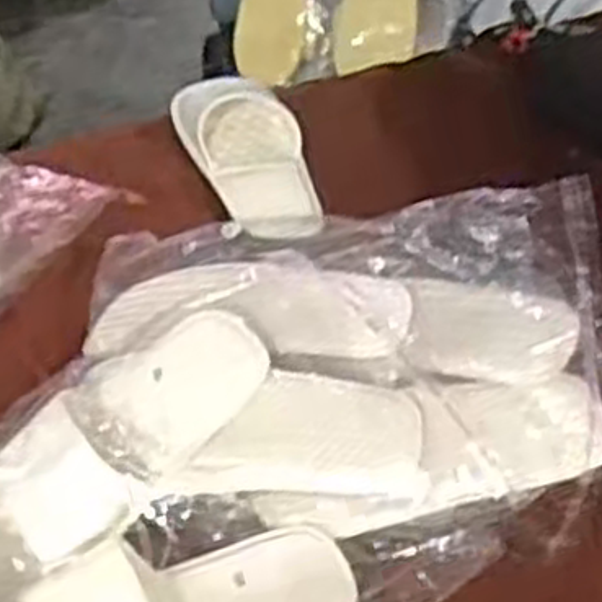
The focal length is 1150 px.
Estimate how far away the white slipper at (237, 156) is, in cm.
98.3
